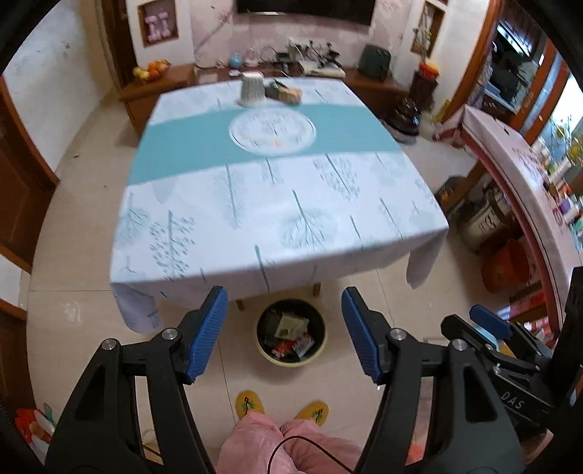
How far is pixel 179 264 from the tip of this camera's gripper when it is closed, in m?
0.239

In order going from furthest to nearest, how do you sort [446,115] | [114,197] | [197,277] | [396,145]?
[446,115] > [114,197] > [396,145] > [197,277]

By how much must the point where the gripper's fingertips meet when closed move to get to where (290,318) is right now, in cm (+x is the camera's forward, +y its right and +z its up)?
(57.4, 1.6, -25.5)

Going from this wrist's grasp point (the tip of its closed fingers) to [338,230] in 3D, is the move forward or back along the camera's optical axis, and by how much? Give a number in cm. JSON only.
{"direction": "forward", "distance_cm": 22.6}

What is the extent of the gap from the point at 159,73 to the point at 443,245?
212.5cm

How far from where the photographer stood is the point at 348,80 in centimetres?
139.0

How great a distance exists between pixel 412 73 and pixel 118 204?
105.72 inches

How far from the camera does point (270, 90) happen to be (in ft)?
1.789

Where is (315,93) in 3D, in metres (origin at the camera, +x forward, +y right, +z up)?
(0.600, 0.093, 0.426)

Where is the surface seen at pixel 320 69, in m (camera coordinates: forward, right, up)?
(1.338, 0.257, 1.190)

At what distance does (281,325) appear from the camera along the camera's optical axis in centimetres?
69.3

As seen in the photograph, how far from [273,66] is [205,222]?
162.7 centimetres

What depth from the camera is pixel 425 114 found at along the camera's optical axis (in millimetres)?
1715

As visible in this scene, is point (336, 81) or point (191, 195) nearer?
point (191, 195)

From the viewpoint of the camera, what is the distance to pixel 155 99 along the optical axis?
42.04 inches

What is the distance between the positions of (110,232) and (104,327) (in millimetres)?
539

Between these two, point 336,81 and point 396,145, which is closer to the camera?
point 396,145

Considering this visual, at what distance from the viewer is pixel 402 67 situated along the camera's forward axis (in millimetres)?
1520

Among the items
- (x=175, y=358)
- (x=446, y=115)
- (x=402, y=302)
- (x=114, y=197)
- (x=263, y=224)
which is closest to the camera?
(x=175, y=358)

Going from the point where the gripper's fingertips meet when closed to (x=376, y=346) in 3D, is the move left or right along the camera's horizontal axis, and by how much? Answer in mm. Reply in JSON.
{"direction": "right", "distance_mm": 33}

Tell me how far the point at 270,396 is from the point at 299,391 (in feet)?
0.391

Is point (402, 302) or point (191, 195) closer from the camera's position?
point (191, 195)

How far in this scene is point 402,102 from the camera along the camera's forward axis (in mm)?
1445

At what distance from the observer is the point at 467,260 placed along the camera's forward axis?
3.562ft

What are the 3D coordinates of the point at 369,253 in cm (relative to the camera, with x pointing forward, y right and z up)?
(36.7, 14.3, -3.9)

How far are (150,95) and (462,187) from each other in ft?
6.329

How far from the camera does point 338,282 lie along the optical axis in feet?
3.224
